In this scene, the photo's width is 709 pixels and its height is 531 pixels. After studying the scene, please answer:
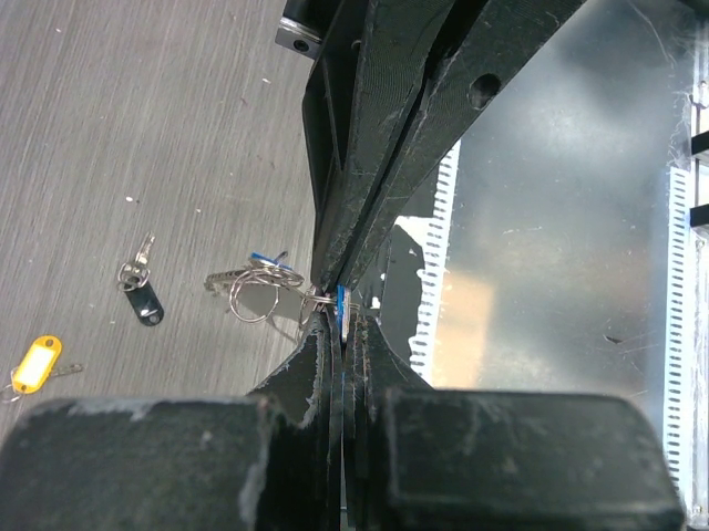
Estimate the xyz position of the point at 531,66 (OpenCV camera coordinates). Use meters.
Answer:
(0.229, -0.263, 0.563)

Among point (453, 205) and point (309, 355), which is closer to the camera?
point (309, 355)

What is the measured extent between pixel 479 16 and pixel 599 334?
20.92 inches

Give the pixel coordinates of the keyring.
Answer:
(253, 297)

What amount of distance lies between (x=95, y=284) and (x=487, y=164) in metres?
0.437

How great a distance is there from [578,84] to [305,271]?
1.500ft

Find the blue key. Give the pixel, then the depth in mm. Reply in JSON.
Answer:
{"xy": [341, 297], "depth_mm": 145}

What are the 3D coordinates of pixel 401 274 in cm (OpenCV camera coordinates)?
(4.9, 0.8, 46.8)

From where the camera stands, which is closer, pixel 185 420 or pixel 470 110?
pixel 185 420

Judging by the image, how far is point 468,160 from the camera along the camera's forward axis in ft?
1.687

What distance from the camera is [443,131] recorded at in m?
0.124

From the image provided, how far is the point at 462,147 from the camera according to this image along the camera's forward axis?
0.514 meters

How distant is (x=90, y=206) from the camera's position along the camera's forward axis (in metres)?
0.390

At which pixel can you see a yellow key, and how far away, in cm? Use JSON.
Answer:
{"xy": [33, 363], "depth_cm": 35.7}

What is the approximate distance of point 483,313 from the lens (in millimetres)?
492

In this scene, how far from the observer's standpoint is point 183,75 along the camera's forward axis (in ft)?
1.415

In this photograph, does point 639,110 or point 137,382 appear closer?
point 137,382

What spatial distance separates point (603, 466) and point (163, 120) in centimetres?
46.7

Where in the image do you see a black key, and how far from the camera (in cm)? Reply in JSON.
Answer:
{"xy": [144, 301], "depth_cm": 39.0}

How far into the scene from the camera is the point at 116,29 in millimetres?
418

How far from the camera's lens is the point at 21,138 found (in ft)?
1.250
